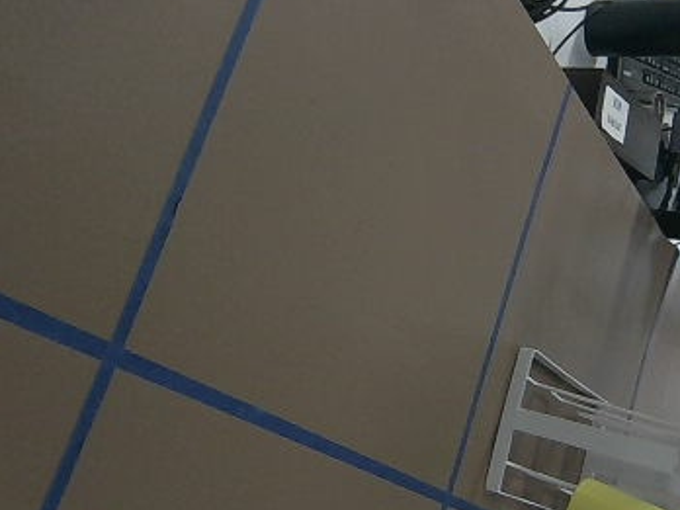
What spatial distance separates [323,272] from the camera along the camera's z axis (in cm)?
58.7

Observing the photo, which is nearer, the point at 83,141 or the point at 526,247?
the point at 83,141

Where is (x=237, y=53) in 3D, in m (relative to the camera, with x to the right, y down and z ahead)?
(-0.057, -0.111, 0.497)

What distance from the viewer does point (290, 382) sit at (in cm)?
57.4

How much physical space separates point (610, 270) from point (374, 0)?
0.528 metres

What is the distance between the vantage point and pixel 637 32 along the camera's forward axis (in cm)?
108.3

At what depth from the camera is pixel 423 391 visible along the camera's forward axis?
2.317 feet

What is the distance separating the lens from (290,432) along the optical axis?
1.904ft

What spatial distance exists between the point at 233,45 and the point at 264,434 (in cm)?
23.4

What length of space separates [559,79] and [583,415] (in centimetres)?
36.6

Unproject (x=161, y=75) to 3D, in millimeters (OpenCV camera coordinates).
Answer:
(-91, -91, 457)

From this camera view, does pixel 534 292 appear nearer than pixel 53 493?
No

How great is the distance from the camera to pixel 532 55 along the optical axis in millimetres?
787

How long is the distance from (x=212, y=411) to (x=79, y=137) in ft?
0.590

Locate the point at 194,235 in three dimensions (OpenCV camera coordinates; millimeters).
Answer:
(-78, -11, 490)

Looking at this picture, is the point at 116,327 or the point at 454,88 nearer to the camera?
the point at 116,327

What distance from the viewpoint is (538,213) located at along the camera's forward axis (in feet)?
2.747

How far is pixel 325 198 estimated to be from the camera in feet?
1.899

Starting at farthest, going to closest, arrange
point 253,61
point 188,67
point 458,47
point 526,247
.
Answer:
point 526,247 → point 458,47 → point 253,61 → point 188,67

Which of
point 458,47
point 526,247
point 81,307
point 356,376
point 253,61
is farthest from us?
point 526,247

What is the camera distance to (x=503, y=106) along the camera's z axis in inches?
29.74

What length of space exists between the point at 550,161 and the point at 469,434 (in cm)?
26.2

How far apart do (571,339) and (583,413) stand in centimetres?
9.1
